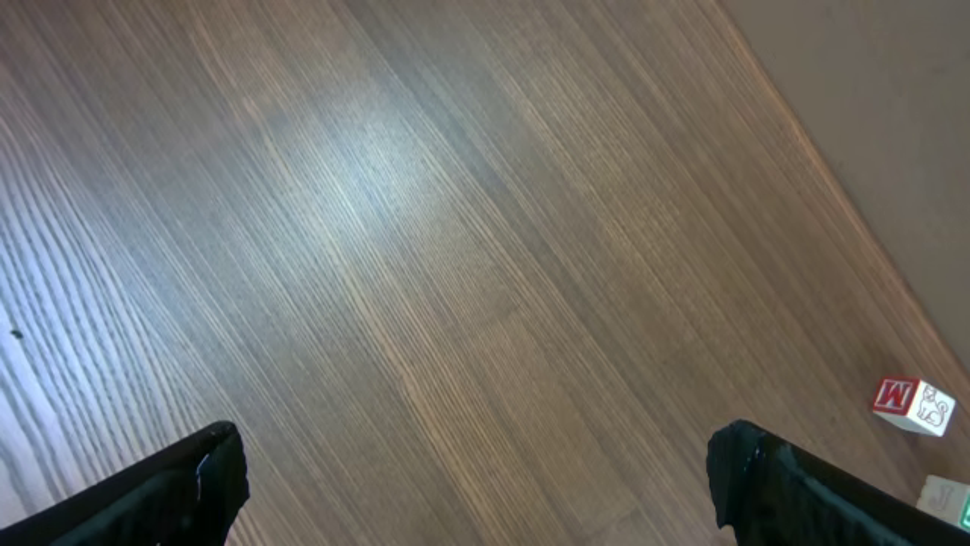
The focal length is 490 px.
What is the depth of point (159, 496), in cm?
7.1
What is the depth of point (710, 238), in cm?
38.2
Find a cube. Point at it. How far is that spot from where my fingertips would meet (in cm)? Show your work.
Where the fingertips would meet: pixel (480, 448), depth ≈ 9.5 cm
Cube: pixel (911, 402), depth ≈ 34.9 cm
Ahead = object depth - fingertip depth = 34.9 - 9.5 = 25.4 cm
Right of the fingertips ≈ 30.7 cm
Down from the fingertips ≈ 5.8 cm
Distance = √(ahead² + right² + down²) = √(25.4² + 30.7² + 5.8²) = 40.3 cm
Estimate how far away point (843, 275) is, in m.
0.391
